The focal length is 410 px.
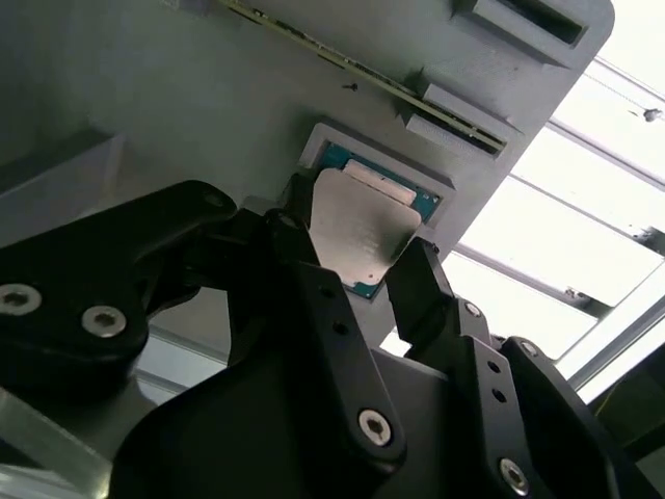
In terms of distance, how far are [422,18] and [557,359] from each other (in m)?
0.178

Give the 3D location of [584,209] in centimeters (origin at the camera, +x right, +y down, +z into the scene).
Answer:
(10.7, -1.6, 17.2)

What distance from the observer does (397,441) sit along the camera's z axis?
0.064 metres

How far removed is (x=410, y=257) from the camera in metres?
0.154

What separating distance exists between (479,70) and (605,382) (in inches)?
7.02

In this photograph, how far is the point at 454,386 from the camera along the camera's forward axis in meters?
0.093

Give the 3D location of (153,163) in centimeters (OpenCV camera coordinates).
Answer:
(-7.2, -3.4, 16.7)

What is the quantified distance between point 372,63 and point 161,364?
0.195 meters

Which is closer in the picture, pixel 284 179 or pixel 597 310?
pixel 284 179

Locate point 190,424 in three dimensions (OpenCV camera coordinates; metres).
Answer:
(-0.021, 0.026, 0.061)

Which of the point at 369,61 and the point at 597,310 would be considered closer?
the point at 369,61

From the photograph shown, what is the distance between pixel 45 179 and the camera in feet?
0.418

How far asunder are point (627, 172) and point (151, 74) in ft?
0.616

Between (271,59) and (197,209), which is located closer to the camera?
(197,209)

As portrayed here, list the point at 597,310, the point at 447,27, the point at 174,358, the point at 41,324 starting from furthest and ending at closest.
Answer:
the point at 174,358
the point at 597,310
the point at 447,27
the point at 41,324

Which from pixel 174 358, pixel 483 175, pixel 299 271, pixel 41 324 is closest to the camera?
pixel 41 324

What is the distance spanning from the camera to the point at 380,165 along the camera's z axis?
150mm

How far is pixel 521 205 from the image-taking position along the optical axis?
17.1 cm

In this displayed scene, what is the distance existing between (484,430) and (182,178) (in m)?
0.144

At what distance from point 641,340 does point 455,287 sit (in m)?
0.098

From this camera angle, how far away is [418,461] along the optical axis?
69 millimetres

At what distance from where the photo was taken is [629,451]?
56.00 inches

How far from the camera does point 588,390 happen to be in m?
0.219
